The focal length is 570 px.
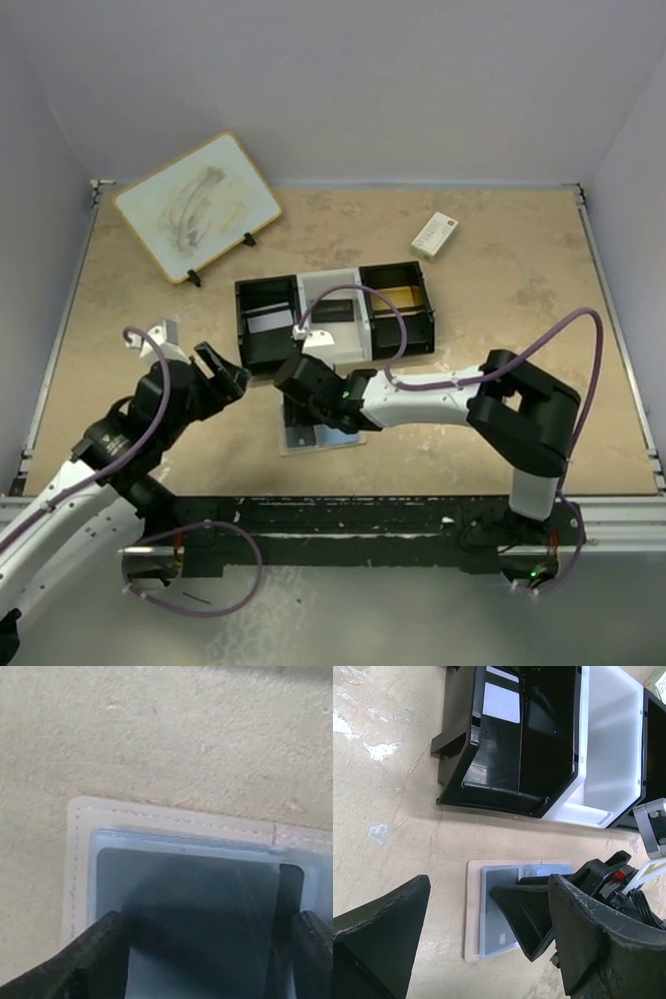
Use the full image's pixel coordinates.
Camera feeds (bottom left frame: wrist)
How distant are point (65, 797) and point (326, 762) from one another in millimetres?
73

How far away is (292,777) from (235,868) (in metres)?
0.028

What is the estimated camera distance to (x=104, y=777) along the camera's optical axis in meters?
0.160

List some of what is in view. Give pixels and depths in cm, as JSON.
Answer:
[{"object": "dark grey card", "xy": [191, 901], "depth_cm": 15.4}]

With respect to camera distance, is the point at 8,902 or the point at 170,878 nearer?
the point at 170,878

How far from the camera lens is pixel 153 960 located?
16.0 cm

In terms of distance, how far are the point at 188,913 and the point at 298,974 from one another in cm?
3.4

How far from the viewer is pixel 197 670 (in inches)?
5.72

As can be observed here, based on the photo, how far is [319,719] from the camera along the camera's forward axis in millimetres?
137

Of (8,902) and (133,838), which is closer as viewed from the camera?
(133,838)

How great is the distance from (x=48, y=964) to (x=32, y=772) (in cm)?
7.5

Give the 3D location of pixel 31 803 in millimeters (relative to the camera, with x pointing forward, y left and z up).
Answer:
(170, 39, 8)

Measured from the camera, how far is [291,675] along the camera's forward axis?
13.8 cm

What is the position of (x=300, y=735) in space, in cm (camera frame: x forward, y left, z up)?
(14.0, -3.3, 2.4)

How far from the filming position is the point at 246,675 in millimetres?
141

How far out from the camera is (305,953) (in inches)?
4.96

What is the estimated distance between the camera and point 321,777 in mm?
140
